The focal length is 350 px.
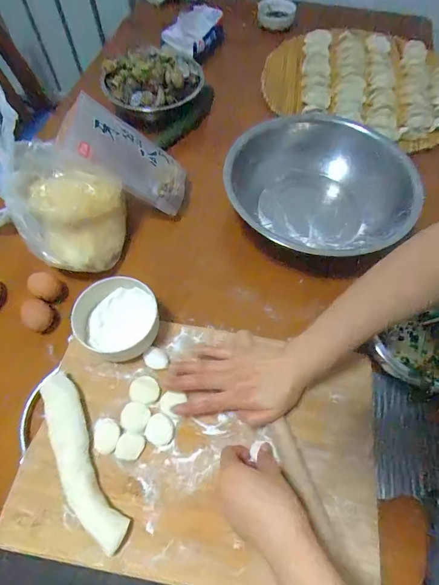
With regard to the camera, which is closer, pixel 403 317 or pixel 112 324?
pixel 403 317

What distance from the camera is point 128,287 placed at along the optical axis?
50.5 centimetres

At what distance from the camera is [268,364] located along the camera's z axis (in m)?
0.444

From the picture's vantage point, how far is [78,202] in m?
0.515

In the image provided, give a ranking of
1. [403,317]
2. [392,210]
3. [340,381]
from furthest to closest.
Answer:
[392,210] → [340,381] → [403,317]

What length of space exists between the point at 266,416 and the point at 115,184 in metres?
0.402

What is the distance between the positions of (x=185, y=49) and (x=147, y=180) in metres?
0.415

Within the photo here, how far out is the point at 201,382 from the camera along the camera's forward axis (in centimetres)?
43.6

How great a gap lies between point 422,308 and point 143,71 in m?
0.642

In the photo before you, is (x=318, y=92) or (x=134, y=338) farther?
(x=318, y=92)

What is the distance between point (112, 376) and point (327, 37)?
0.822m

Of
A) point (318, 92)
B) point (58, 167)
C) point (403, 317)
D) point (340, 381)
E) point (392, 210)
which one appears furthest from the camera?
point (318, 92)

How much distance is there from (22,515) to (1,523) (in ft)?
0.066

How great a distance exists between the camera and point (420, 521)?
0.406 meters

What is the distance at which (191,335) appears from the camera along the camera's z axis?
50.8 cm

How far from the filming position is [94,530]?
0.384 m

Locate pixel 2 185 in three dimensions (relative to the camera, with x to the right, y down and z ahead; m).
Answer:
(-0.303, -0.149, 0.492)

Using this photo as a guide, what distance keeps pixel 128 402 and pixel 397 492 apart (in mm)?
346

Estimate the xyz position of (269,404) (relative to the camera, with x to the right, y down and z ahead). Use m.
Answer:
(0.060, 0.134, 0.422)

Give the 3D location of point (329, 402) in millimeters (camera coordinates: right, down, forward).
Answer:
(143, 142, 458)

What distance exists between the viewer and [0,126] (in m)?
0.471

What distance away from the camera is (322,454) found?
441mm
